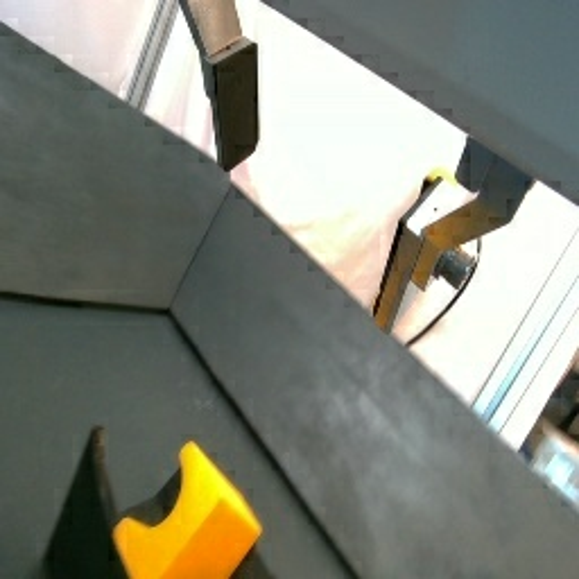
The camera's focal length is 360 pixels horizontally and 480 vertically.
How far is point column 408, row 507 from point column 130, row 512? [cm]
Approximately 26.7 cm.
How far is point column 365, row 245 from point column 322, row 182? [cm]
Approximately 12.0 cm.
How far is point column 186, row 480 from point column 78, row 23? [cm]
Approximately 92.8 cm.
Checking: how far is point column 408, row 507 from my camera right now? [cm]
Approximately 36.1 cm.
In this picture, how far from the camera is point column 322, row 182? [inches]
Approximately 24.9 in.
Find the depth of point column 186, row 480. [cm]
Approximately 17.3 cm.
